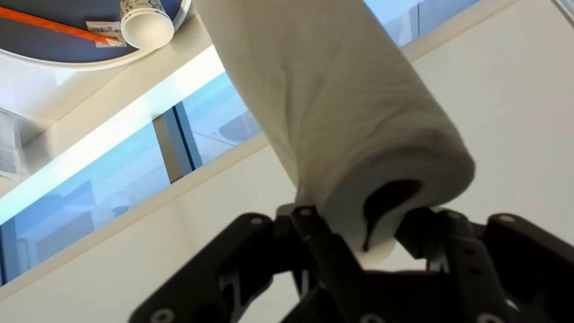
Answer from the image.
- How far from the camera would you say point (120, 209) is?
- 121.4 centimetres
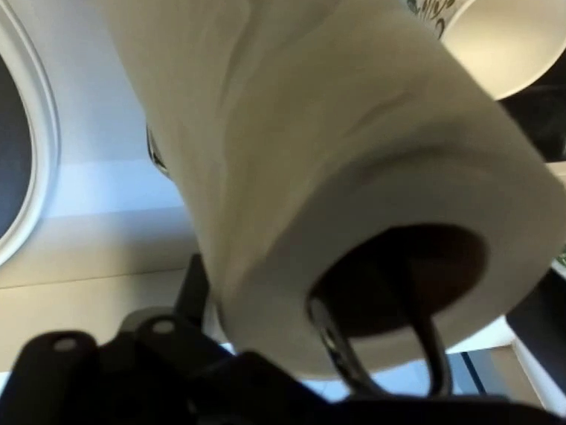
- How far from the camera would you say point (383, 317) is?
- 14.2 centimetres
